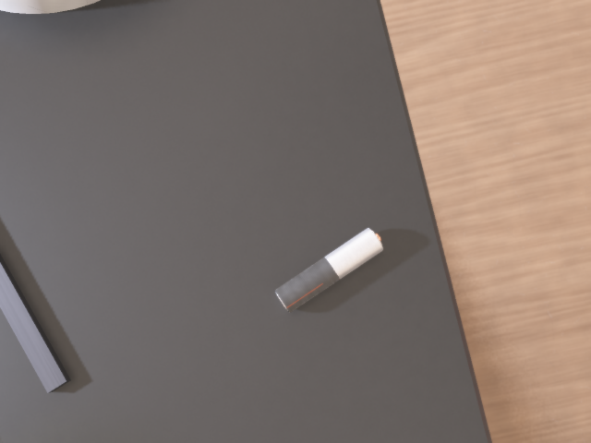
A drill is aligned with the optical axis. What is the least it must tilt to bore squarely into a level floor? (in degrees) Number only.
9
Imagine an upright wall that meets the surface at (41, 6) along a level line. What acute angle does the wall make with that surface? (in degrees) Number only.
9
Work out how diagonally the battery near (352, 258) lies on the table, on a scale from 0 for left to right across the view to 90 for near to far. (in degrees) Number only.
34
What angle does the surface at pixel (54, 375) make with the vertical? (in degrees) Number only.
90
